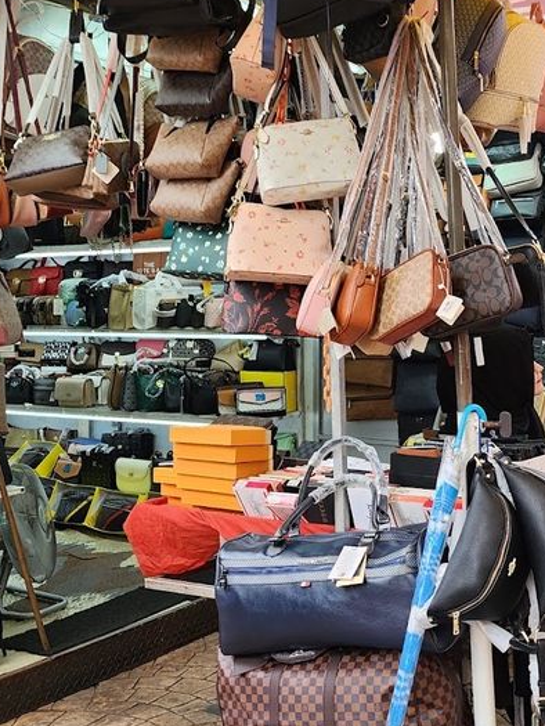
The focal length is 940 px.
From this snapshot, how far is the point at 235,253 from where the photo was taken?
2.45 meters

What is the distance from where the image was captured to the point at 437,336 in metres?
2.32

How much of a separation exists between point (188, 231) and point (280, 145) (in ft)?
1.93

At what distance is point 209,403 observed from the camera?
6225 millimetres

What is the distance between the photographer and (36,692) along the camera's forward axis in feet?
13.3

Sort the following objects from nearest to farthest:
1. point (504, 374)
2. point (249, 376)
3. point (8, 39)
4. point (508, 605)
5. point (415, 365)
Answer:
point (508, 605), point (504, 374), point (8, 39), point (415, 365), point (249, 376)

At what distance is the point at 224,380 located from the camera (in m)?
6.24

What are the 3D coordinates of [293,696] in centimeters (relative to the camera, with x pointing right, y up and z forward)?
(5, -76, 222)

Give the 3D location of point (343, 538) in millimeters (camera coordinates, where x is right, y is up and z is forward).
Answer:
(176, -431, 2346)

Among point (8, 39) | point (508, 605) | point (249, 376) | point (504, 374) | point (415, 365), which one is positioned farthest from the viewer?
point (249, 376)

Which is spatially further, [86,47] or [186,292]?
[186,292]

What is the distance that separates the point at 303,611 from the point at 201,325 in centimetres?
438

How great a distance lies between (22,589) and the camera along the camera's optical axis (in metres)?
5.05

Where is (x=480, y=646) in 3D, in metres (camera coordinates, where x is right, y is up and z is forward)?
(0.47, -0.64, 2.15)

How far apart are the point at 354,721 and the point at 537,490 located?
0.67 metres

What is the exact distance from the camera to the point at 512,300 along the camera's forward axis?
2149mm

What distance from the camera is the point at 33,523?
478cm

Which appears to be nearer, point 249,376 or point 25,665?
point 25,665

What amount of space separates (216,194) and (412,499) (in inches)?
40.7

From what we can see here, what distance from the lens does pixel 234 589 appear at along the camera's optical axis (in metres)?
2.31

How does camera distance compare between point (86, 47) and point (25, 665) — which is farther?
point (25, 665)

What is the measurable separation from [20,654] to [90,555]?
1.80 meters

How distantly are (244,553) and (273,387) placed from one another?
11.7ft
